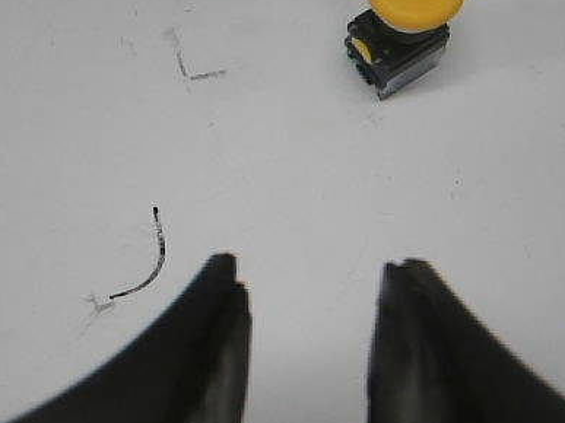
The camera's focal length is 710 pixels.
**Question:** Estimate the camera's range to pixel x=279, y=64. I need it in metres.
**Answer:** 0.325 m

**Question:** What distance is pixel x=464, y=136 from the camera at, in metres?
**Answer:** 0.316 m

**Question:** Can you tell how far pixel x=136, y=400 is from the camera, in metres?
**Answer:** 0.079 m

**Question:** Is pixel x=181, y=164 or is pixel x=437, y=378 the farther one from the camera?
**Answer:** pixel x=181, y=164

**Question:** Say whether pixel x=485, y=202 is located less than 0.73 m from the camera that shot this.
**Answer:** yes

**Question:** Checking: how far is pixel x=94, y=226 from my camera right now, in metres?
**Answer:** 0.312 m

